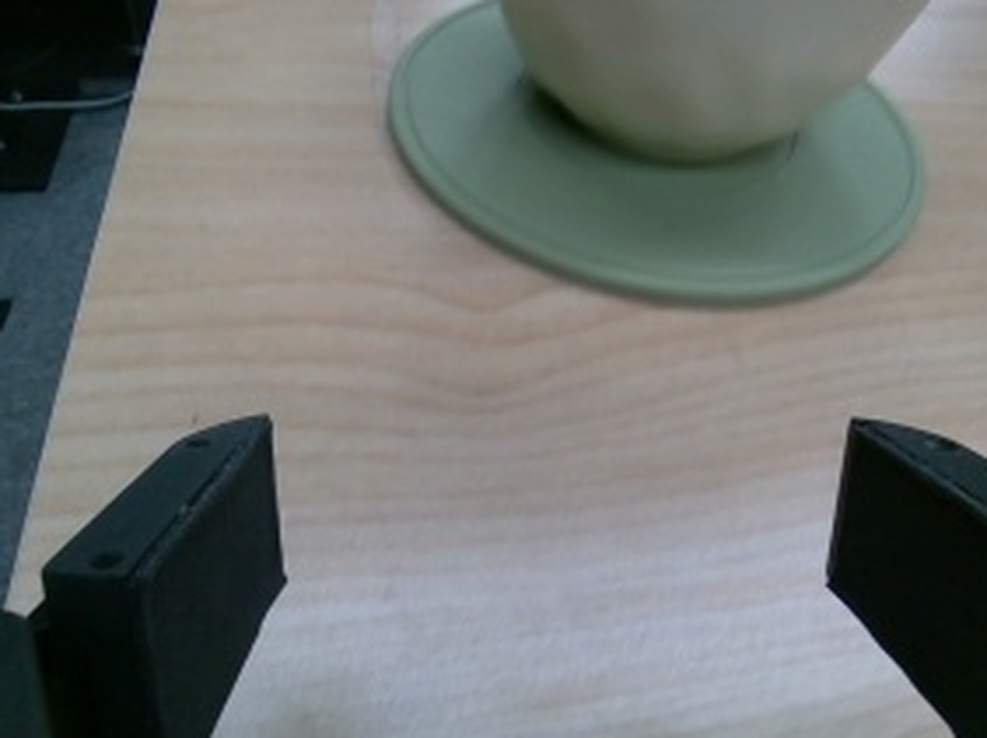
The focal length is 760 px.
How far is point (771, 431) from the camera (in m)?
0.164
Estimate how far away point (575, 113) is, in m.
0.203
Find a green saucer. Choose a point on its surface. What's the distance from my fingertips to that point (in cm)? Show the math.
Where the fingertips would meet: pixel (554, 470), depth ~ 11.4 cm
Green saucer: pixel (764, 225), depth ~ 19.8 cm
Ahead = object depth - fingertip depth = 19.8 - 11.4 = 8.4 cm
Right of the fingertips ~ 6.2 cm
Down from the fingertips ~ -5.8 cm
Distance = sqrt(ahead**2 + right**2 + down**2) = sqrt(8.4**2 + 6.2**2 + (-5.8)**2) = 11.9 cm
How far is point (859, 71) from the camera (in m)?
0.184
